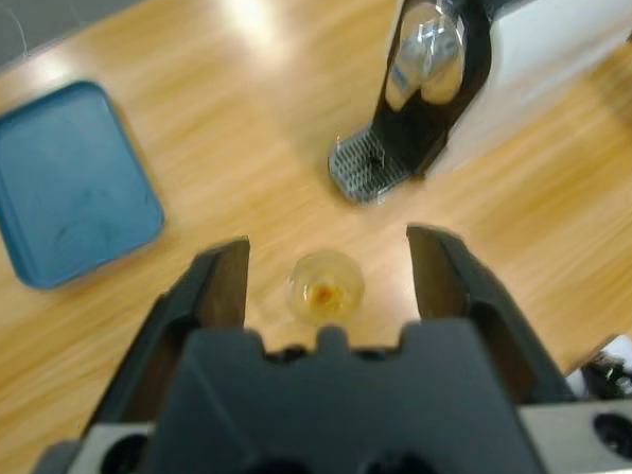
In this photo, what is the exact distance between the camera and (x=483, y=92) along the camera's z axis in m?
0.222

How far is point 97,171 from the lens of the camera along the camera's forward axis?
0.385m

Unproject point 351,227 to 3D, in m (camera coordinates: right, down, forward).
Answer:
(0.042, -0.011, 0.375)

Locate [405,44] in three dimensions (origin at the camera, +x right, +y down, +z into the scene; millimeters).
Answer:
(64, -137, 233)

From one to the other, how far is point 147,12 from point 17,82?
19.1cm

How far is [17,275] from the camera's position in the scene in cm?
34.3

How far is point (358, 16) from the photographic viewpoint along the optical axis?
450 mm

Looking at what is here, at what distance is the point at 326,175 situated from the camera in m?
0.391

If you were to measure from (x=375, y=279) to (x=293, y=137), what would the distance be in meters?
0.203

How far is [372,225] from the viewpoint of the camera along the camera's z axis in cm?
37.6

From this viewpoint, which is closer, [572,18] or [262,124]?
[572,18]

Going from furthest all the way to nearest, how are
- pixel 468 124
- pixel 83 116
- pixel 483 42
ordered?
pixel 83 116 → pixel 468 124 → pixel 483 42

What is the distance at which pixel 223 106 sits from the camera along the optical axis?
0.412 m

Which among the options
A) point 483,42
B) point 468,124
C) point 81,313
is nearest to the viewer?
point 483,42

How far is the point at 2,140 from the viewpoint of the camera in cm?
39.5

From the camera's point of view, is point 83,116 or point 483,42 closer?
point 483,42

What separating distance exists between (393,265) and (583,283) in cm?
22.8

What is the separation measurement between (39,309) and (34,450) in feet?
0.486

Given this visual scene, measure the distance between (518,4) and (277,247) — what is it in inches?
11.23

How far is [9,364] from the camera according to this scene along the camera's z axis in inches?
13.03

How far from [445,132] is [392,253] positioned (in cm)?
14.6

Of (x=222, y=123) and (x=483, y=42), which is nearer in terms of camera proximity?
(x=483, y=42)

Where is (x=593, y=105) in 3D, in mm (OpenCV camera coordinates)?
(374, -178, 422)
